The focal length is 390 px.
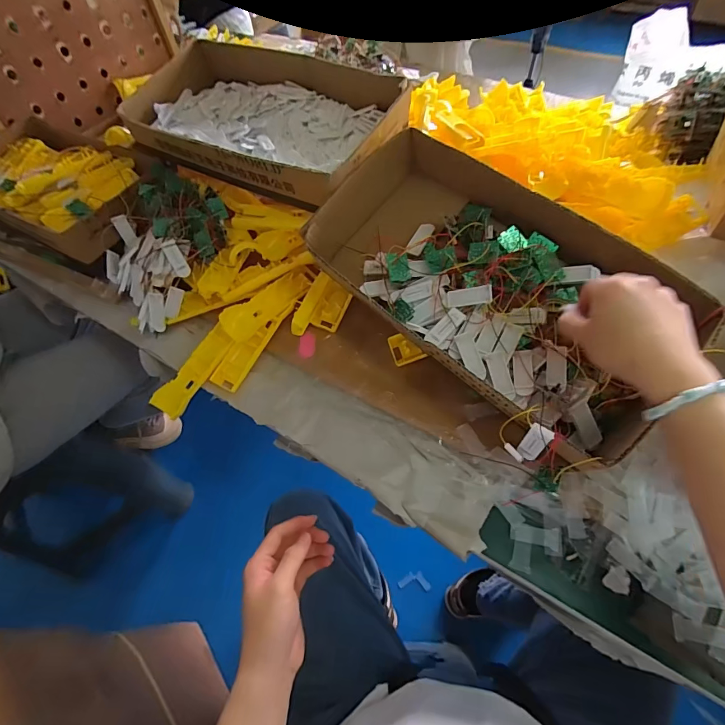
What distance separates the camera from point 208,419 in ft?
4.138

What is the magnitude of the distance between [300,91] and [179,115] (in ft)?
0.689

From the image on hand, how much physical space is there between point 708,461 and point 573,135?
501mm

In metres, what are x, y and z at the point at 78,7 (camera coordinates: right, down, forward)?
(-0.617, -0.773, 0.859)

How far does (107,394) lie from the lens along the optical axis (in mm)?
834

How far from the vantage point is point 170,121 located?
2.174ft

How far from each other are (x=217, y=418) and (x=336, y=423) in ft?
2.929

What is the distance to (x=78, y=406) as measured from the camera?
803 mm

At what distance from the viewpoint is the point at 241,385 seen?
552mm

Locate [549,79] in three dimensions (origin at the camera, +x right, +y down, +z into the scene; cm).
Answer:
(79.0, -119.4, 166.5)

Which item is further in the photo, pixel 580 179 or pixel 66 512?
pixel 66 512

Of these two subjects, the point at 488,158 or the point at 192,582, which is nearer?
the point at 488,158

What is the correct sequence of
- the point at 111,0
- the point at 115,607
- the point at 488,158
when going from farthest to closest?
the point at 115,607
the point at 111,0
the point at 488,158

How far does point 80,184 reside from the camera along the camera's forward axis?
669mm

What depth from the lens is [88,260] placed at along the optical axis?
64.6 cm

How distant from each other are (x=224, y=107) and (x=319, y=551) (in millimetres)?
698

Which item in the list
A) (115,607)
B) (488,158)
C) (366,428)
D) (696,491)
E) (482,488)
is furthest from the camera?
(115,607)

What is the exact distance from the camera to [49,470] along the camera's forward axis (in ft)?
3.118

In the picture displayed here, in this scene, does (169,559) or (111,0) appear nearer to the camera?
(111,0)

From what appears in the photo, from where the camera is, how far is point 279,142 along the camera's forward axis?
59.5 cm

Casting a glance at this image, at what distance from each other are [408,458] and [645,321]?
278 mm

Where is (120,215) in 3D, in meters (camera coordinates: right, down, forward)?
(-0.381, -0.231, 0.622)

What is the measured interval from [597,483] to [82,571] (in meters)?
1.297
